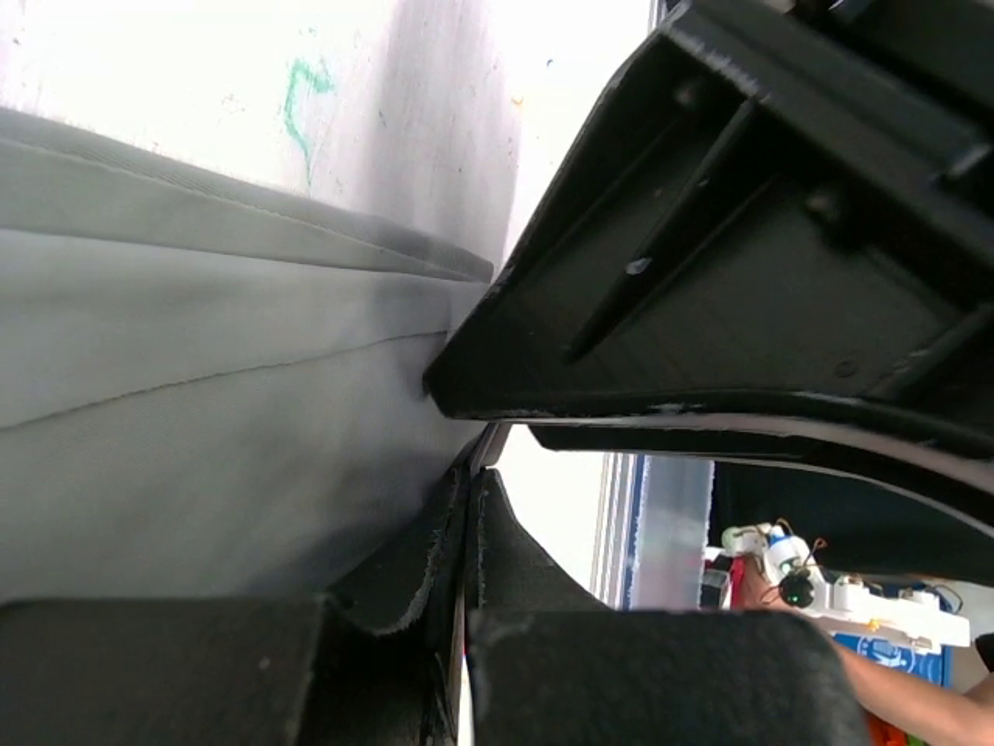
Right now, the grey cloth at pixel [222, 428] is 72 millimeters from the gripper tips.
